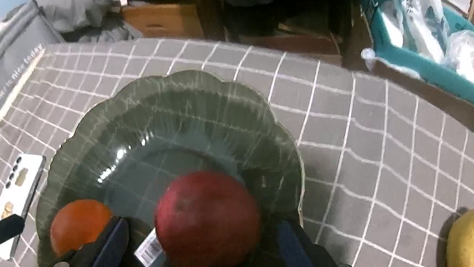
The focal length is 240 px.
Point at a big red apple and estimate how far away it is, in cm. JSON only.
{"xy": [207, 223], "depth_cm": 13.0}
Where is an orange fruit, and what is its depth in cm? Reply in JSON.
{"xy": [79, 224], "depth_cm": 16.7}
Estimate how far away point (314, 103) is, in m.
0.20
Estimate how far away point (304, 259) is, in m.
0.08
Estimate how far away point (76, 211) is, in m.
0.17
